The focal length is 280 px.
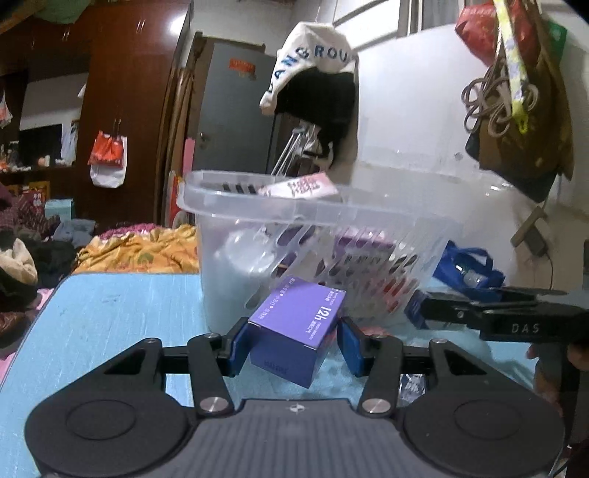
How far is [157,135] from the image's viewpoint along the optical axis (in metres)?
1.881

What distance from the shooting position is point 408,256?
24.5 cm

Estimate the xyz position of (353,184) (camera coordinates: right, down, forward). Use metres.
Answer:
(0.301, -0.388, 1.323)

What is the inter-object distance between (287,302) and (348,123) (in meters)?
1.393

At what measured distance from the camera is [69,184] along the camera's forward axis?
1703 mm

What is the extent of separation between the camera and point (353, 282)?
9.22 inches

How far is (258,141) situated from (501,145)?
2460mm

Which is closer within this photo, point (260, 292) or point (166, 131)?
point (260, 292)

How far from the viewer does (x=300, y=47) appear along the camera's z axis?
3.400 feet

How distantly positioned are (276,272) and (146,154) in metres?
2.276

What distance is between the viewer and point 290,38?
3.441ft

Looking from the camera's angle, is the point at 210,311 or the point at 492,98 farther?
the point at 492,98

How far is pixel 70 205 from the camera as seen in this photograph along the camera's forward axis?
5.482 ft

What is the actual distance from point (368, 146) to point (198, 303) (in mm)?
1196

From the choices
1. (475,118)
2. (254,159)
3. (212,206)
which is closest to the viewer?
(212,206)

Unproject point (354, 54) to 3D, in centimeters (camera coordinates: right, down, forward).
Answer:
(34.0, -116.6, 119.9)

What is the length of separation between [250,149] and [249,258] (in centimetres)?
263.3

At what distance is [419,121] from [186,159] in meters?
2.181

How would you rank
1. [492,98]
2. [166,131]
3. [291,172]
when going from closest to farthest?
[492,98]
[291,172]
[166,131]

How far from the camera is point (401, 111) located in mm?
977

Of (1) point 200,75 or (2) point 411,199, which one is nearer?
(2) point 411,199

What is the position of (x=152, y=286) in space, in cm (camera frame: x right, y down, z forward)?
(-16.2, 2.9, 28.4)

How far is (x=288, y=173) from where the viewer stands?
1845 mm
